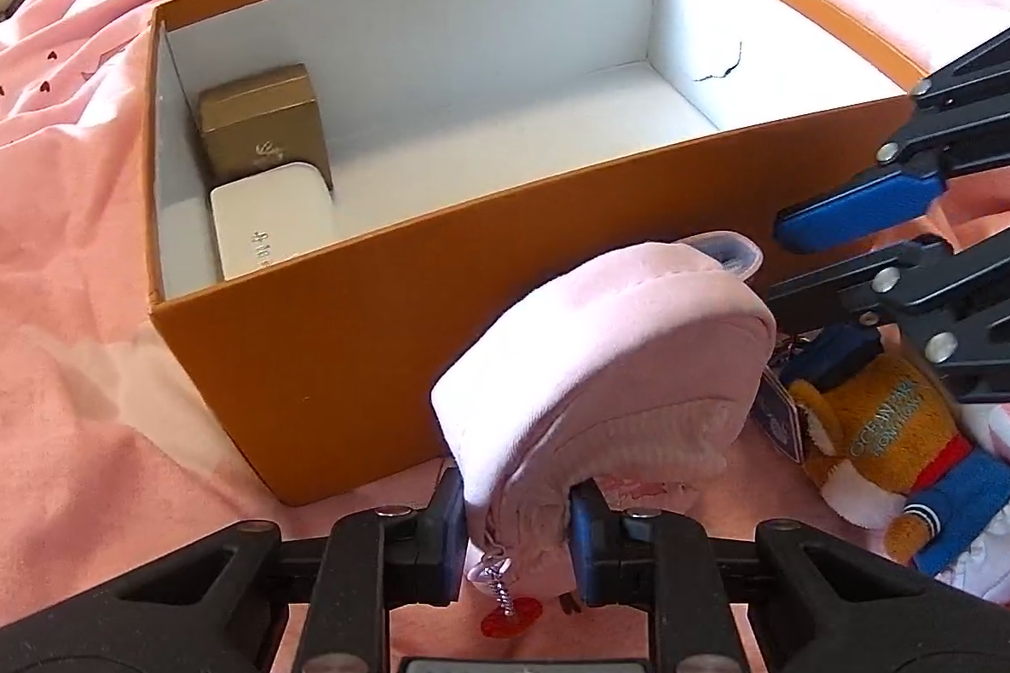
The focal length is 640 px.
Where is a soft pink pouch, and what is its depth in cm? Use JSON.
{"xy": [628, 369], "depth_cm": 10.7}
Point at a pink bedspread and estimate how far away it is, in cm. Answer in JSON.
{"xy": [36, 446], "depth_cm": 13.9}
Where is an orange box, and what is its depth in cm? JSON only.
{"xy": [538, 96], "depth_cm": 37.3}
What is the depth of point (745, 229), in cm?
20.2
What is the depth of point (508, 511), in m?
0.117
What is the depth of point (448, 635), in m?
0.187
